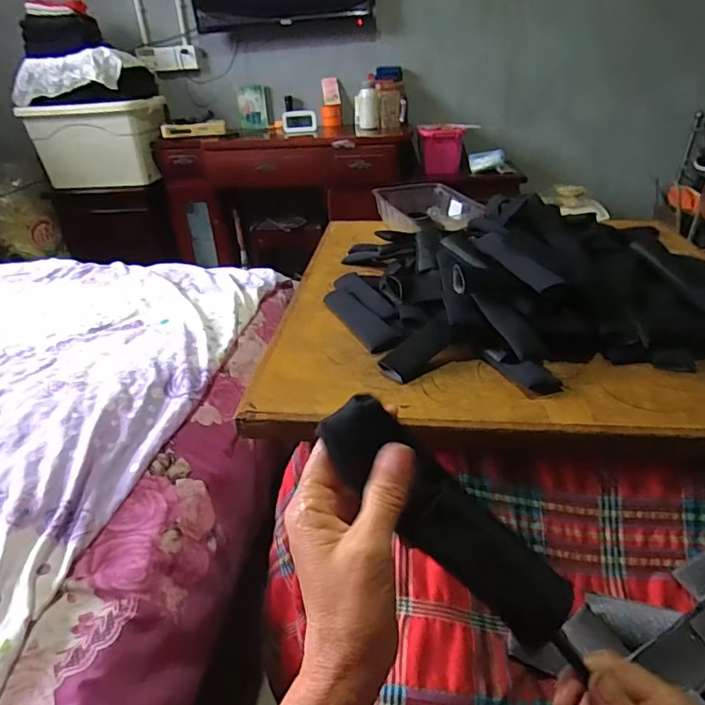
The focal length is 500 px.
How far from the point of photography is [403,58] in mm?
2086

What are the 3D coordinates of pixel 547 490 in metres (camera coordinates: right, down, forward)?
(0.218, 0.154, 0.553)

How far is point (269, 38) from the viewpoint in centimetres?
209.8

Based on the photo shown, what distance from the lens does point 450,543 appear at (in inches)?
10.54

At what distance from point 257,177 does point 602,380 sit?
1.810 metres

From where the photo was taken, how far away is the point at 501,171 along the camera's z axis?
1948 millimetres

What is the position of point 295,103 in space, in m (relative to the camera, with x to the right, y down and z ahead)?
(-0.252, -1.112, 2.211)

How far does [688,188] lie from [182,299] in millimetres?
2043

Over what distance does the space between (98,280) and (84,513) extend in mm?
828

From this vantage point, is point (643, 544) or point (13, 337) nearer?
point (643, 544)

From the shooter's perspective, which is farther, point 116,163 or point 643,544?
point 116,163

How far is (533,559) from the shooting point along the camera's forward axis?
0.942ft

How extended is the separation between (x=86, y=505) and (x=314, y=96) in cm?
206.6

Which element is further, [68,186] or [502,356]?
[68,186]

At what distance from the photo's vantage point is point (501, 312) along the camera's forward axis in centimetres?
63.5

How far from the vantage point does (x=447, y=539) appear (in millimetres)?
268

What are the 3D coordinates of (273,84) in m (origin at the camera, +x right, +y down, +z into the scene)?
(-0.351, -1.186, 2.191)

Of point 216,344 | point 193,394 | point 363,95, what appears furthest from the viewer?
point 363,95

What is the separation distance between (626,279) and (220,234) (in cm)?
189.4

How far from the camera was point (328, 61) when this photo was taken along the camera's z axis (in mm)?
2130

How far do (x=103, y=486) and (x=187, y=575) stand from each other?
160 millimetres

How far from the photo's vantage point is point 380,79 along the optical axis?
197.9 centimetres

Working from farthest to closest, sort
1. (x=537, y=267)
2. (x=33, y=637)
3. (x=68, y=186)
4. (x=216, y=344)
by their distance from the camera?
(x=68, y=186) → (x=216, y=344) → (x=537, y=267) → (x=33, y=637)
